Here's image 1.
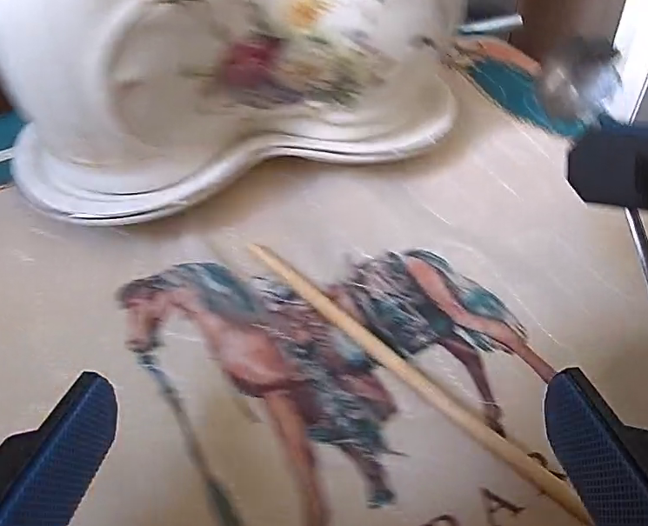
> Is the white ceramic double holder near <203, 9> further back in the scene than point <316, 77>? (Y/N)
N
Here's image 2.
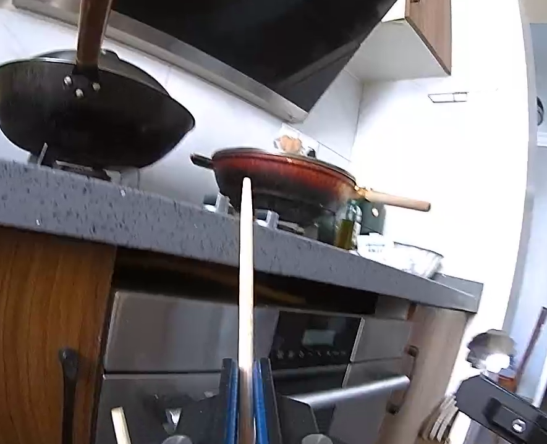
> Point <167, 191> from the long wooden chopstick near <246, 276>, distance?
about 84.3 centimeters
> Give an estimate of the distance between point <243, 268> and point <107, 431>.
about 26.4 centimeters
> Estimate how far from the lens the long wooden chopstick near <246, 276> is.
about 15.1 centimeters
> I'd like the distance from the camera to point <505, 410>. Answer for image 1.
about 15.2 centimeters
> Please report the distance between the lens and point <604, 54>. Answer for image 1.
about 11.7 centimeters
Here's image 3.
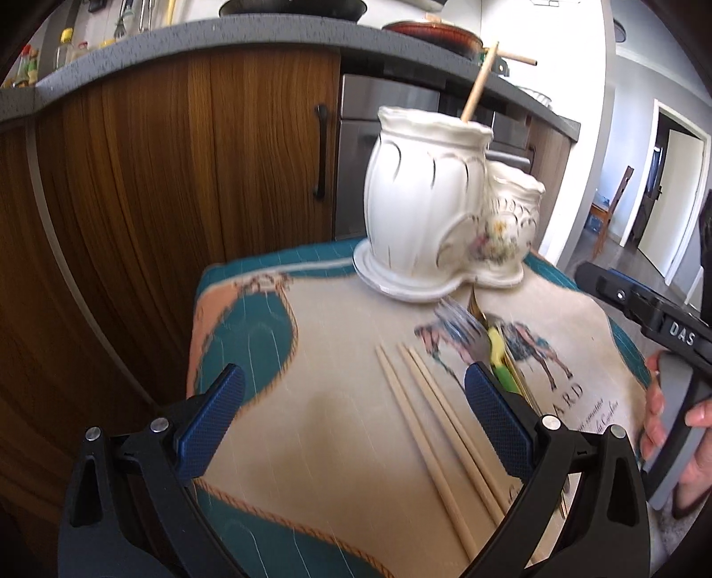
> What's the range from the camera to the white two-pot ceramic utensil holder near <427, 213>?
about 16.9 centimeters
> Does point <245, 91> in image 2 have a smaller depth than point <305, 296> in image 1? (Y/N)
N
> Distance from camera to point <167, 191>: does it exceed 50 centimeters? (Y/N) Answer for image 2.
Y
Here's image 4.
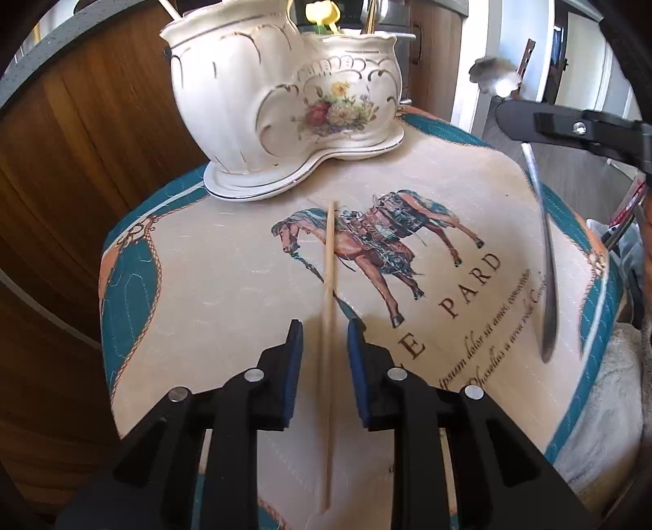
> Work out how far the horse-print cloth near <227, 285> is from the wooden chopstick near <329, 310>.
about 6.6 centimeters
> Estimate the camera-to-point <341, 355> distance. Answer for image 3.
about 18.8 centimeters
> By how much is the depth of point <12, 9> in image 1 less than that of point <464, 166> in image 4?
8.8 centimeters
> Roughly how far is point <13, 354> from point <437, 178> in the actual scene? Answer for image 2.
about 124.1 centimeters
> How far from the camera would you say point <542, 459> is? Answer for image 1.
about 14.1 centimeters
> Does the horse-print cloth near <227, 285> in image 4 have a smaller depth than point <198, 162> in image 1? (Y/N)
Y
